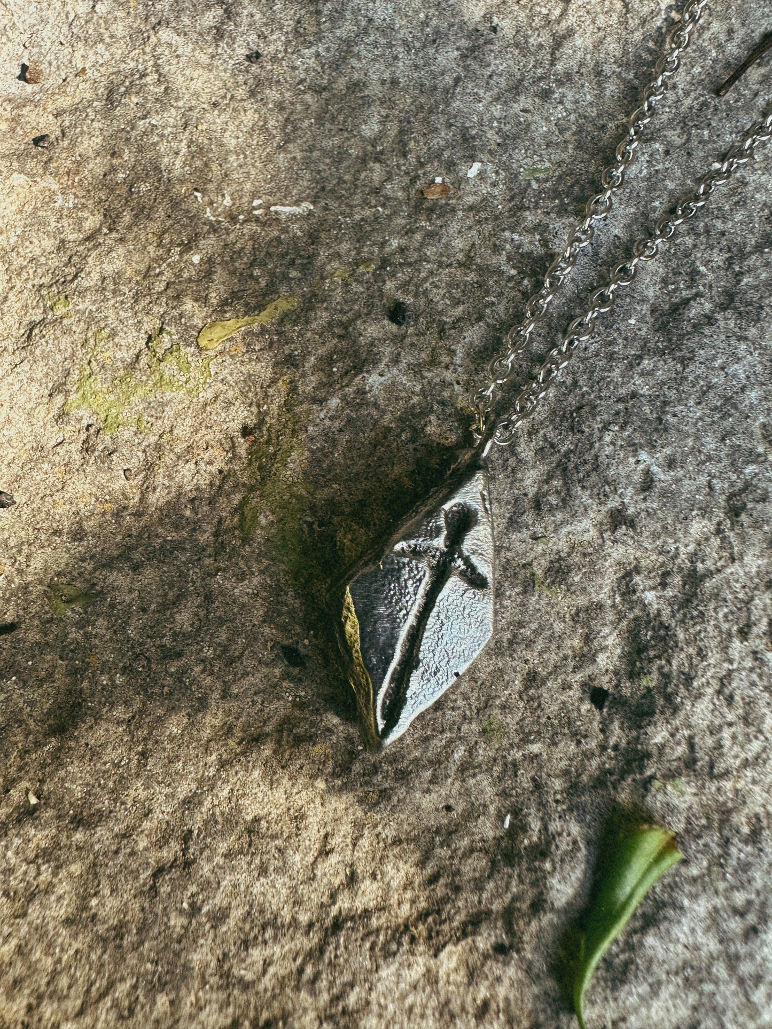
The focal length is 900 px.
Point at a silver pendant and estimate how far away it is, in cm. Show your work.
Pixel: (421, 608)
Endpoints: (369, 740), (478, 468)
Size in pixels = √((478 − 369)² + (740 − 468)²) = 293 px
Physical size ≈ 3.1 cm
Depth = focal length × physical size ÷ size in pixels = 900 × 3.1 ÷ 293 = 9.5 cm
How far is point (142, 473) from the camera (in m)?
0.104
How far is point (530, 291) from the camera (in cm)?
11.0
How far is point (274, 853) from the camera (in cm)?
9.2
